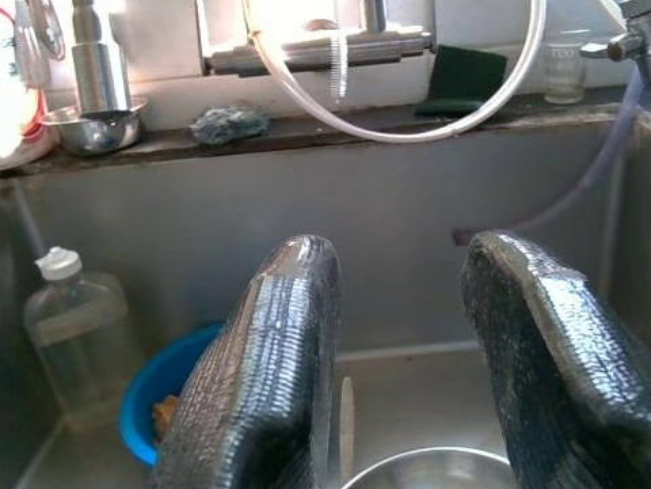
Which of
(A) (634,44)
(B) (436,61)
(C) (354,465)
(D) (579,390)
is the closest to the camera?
(D) (579,390)

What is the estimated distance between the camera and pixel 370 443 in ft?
1.435

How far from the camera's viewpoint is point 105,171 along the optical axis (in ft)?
1.520

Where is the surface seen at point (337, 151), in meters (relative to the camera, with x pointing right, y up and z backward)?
(0.010, 0.078, -0.449)

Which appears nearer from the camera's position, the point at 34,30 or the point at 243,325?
the point at 243,325

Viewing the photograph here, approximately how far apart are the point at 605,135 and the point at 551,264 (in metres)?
0.409

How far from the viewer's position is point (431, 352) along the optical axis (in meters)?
0.520

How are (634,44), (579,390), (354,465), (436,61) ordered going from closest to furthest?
(579,390) < (634,44) < (354,465) < (436,61)

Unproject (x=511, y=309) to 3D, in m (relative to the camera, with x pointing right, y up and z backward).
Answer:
(0.027, -0.009, -0.076)

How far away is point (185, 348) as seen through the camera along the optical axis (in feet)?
1.656

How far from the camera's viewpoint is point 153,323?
1.722 feet

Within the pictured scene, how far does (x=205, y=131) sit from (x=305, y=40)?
11.1cm

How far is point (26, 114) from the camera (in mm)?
462

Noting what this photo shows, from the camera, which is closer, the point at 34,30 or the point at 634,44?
the point at 634,44

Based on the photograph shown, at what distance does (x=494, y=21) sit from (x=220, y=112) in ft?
0.816

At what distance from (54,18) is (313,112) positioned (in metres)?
0.239

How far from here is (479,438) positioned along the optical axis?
0.428 m

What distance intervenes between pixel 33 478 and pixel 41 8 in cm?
38.2

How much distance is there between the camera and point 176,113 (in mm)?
491

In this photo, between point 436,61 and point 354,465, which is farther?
point 436,61

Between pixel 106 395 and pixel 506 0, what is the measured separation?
0.490 metres

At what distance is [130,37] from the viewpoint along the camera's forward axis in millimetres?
475

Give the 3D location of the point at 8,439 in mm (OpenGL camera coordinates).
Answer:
(-247, -152, -448)
